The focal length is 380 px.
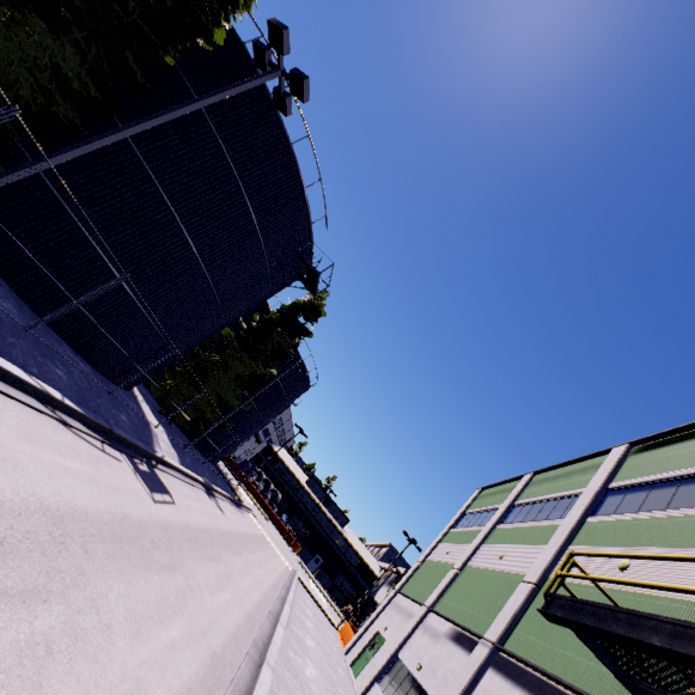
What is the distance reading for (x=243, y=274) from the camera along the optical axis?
1906 centimetres

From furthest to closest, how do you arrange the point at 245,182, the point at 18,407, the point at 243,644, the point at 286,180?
the point at 286,180, the point at 245,182, the point at 243,644, the point at 18,407

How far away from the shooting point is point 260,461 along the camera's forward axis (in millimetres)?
72252

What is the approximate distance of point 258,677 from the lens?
8.16 m

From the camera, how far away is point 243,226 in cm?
1736

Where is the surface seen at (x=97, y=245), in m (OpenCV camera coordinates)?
(-9.26, -3.80, 13.98)

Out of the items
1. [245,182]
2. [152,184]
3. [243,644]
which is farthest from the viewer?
[245,182]

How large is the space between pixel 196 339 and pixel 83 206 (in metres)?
7.89

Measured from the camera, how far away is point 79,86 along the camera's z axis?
11.4m

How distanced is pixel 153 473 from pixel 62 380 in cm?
449

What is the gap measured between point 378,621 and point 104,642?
2586 centimetres

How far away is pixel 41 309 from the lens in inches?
538

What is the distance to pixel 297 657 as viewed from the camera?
1497 centimetres

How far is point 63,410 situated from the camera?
30.3ft

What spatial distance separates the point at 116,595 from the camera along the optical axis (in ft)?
19.6

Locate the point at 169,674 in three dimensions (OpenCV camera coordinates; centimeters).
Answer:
(-264, 481, 580)

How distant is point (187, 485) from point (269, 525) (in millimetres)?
40372

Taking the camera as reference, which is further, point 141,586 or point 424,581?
point 424,581

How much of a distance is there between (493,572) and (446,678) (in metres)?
5.16

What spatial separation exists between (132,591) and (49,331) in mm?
11064

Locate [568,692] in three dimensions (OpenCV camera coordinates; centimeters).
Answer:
(535, 832, 959)

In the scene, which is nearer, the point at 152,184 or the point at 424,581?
the point at 152,184

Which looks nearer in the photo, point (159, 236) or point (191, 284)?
point (159, 236)
